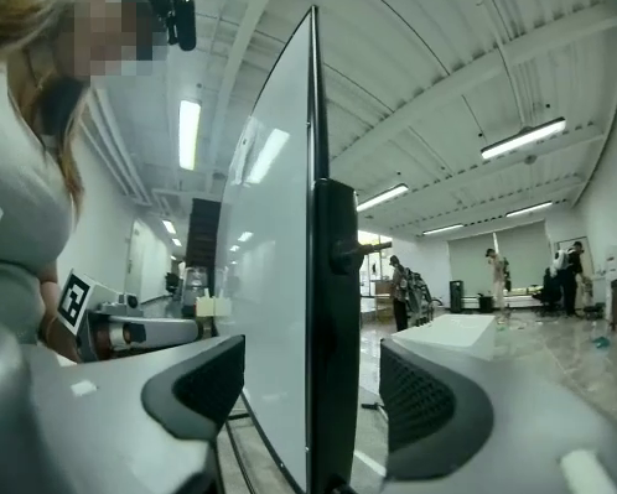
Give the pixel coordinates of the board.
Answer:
(270, 285)

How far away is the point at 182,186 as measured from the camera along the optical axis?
2860 millimetres

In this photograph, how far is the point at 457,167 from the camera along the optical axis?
93.10 inches

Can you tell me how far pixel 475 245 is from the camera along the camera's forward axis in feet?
13.117

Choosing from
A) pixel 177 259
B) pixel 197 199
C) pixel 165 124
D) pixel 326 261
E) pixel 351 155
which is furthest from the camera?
pixel 177 259

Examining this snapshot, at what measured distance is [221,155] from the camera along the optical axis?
227.2 centimetres

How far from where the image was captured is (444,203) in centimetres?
345.4

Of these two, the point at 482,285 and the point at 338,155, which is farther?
the point at 482,285

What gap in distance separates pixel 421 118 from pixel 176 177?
350.2 cm

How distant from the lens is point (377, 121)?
1777mm

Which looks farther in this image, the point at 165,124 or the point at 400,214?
the point at 400,214

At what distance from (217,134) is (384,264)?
4.677 m

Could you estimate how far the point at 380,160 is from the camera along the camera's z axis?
7.987 feet

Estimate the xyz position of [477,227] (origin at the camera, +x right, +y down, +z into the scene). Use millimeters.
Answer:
(4345, -525, 3820)

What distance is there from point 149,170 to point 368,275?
5.375 m

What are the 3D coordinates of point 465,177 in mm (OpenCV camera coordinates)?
(2566, -1152, 2433)

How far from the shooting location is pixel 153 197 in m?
2.933

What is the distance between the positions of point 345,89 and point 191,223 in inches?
140.34
